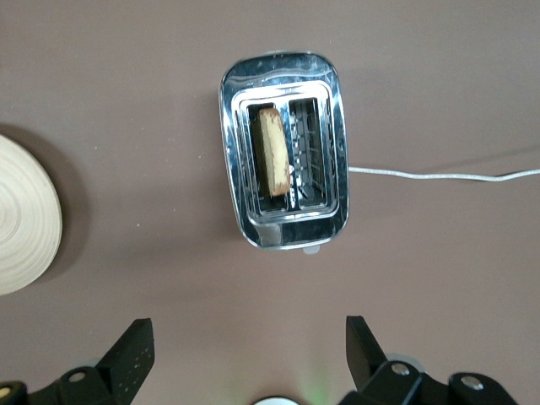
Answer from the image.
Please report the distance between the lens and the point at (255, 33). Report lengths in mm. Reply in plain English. The point at (255, 33) appears at a camera distance of 547 millimetres.
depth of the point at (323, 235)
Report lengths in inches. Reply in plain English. Relative to the camera, the point at (323, 235) sits at a depth of 17.3 inches.
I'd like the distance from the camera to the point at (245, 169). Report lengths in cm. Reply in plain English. From where the picture was taken, the point at (245, 169) is about 41.4 centimetres away.
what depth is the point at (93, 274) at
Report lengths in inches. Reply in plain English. The distance between the lens and the point at (93, 274) is 24.3 inches.
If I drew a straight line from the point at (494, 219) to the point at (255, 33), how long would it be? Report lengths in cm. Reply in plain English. Measured in 3D, the distance from the point at (494, 219) to the point at (255, 33) is 57.6 centimetres.
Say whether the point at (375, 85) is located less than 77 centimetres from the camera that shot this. yes
